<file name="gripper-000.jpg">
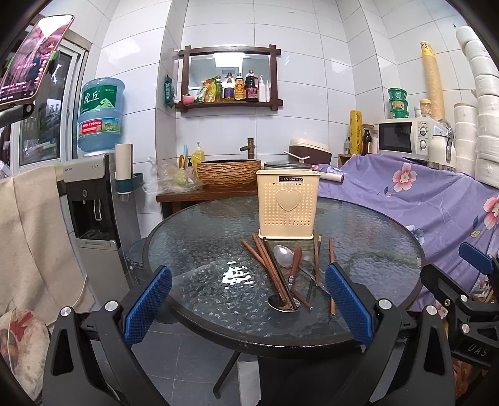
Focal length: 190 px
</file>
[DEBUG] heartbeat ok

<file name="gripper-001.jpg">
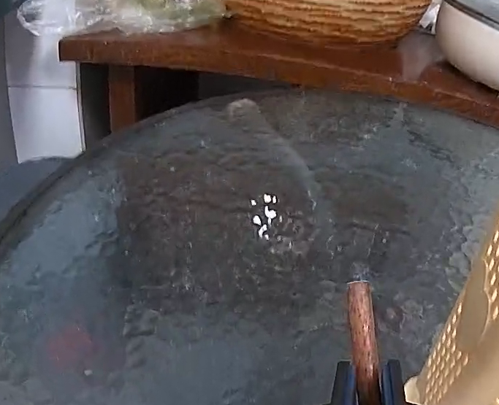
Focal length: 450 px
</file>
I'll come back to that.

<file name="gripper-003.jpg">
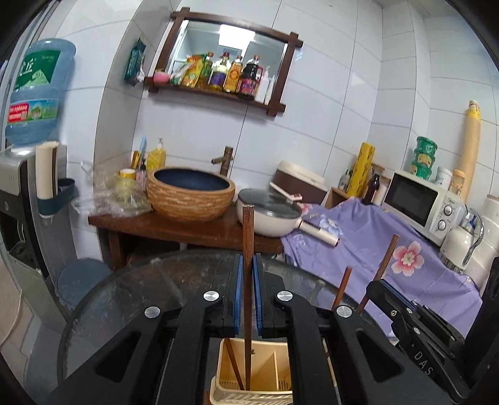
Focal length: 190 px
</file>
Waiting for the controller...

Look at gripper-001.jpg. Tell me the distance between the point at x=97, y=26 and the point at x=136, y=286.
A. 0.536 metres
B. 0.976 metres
A
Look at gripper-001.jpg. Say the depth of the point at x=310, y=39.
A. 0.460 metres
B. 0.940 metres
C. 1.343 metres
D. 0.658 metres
D
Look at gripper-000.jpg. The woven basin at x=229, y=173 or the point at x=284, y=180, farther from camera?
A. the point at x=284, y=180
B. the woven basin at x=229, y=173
B
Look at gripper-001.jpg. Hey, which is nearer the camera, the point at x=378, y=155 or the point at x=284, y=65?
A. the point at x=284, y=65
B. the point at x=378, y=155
B
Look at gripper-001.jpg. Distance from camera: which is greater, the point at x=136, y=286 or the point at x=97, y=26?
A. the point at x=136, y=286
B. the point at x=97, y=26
B
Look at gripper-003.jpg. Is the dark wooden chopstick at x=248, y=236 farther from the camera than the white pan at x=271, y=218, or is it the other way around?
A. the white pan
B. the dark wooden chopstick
A
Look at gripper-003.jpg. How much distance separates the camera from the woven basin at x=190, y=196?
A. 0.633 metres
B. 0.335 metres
A
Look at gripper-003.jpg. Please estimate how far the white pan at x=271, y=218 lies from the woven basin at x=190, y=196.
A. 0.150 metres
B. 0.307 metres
B
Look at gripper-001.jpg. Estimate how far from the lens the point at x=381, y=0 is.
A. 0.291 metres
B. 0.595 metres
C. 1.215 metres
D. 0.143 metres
B
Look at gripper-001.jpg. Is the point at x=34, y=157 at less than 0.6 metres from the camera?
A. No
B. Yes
A
